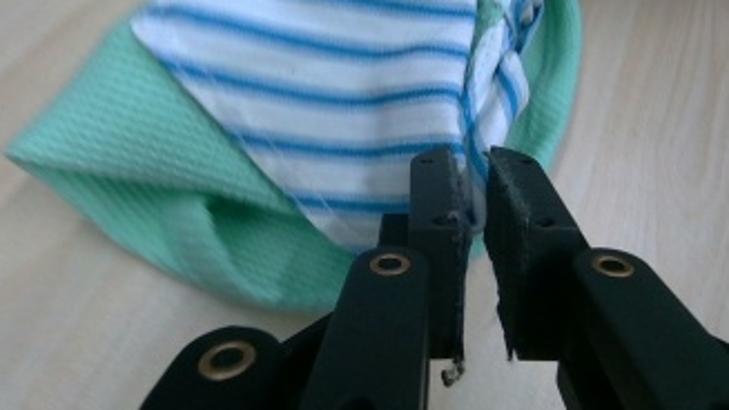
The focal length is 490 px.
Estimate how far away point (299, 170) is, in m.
0.113
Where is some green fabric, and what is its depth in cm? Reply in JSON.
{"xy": [123, 145], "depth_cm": 12.1}
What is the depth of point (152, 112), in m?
0.124
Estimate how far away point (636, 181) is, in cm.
16.8
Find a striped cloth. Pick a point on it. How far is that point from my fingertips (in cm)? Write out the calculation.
Where the fingertips would meet: at (469, 190), depth ~ 11.4 cm
Striped cloth: at (337, 25), depth ~ 12.5 cm
Ahead = object depth - fingertip depth = 12.5 - 11.4 = 1.1 cm
Right of the fingertips ~ -3.3 cm
Down from the fingertips ~ -4.2 cm
Straight-line distance = sqrt(ahead**2 + right**2 + down**2) = sqrt(1.1**2 + (-3.3)**2 + (-4.2)**2) = 5.5 cm
